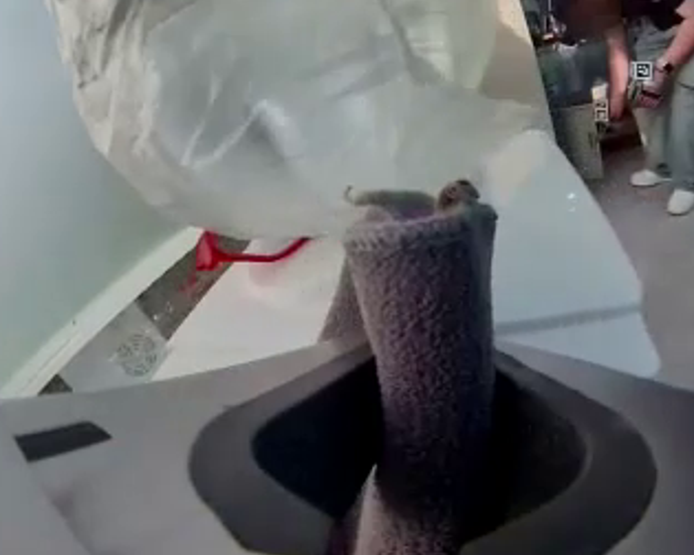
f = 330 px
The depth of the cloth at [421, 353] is 8 centimetres.
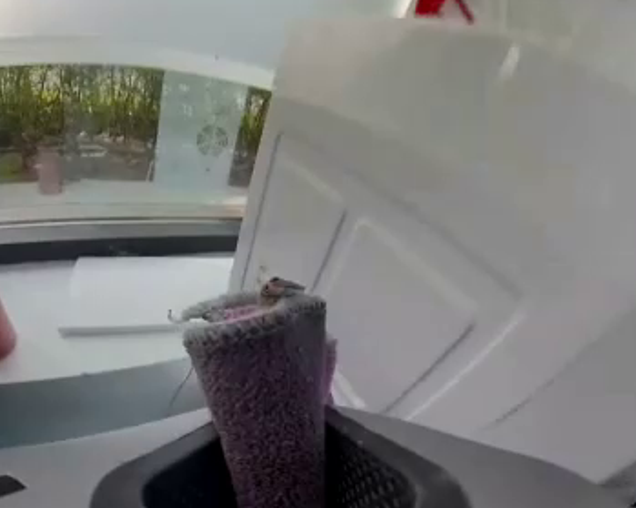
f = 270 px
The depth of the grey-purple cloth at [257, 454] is 6 centimetres.
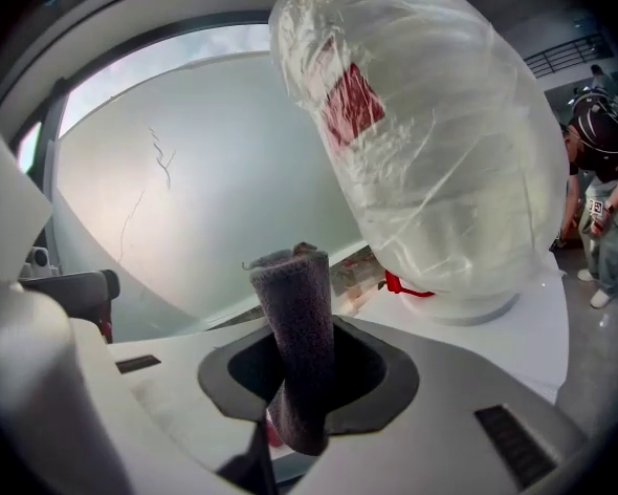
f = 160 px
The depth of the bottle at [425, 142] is 8 centimetres.
